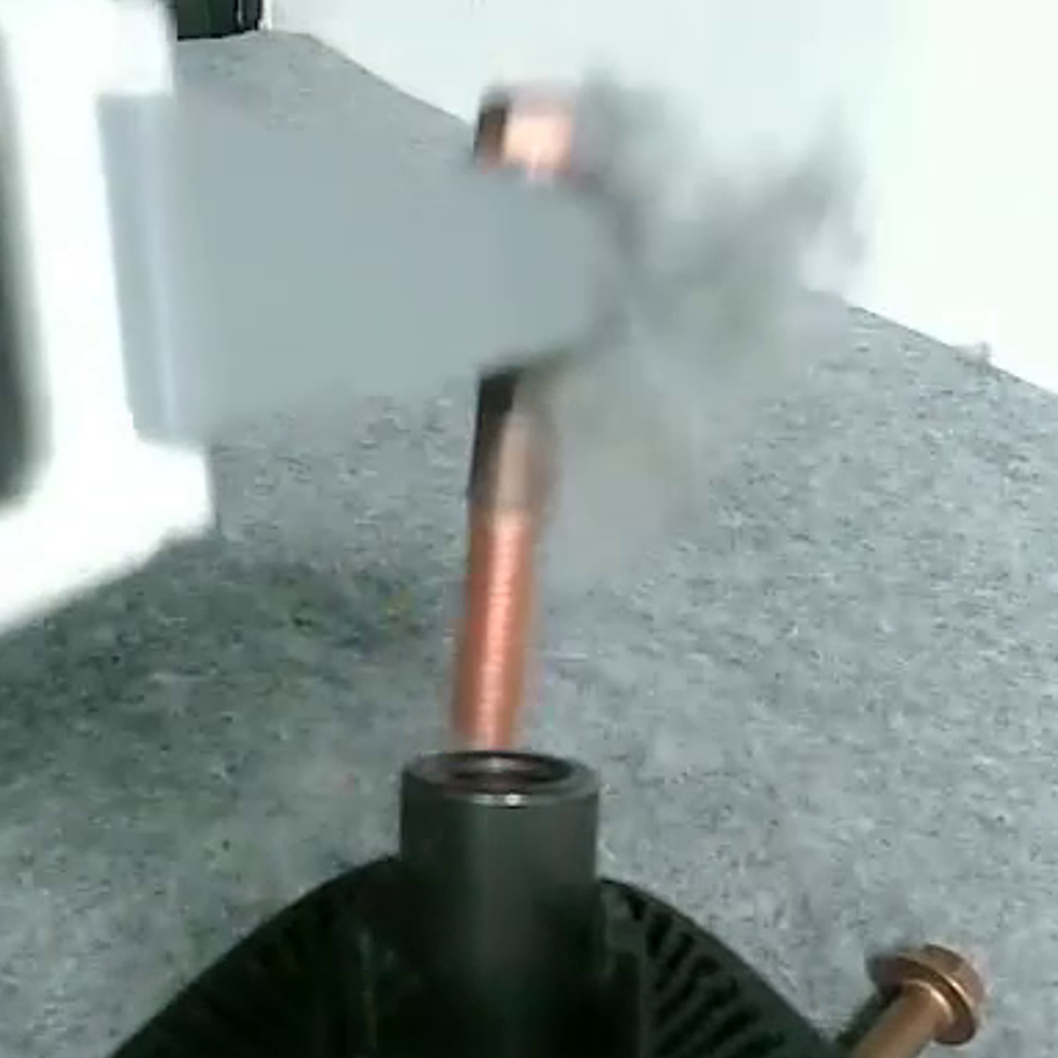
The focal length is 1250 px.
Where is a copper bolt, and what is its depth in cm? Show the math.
Position in the image: (934, 992)
Edges: (861, 1037), (973, 969)
Size in pixels = sqrt((973 - 861)^2 + (1037 - 969)^2) = 131 px
True size ≈ 2.4 cm
Distance from the camera = focal length * true size / size in pixels = 1250 * 2.4 / 131 = 22.9 cm
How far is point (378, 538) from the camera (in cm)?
32.9
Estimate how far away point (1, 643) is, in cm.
28.1
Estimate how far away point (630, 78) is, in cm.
50.8
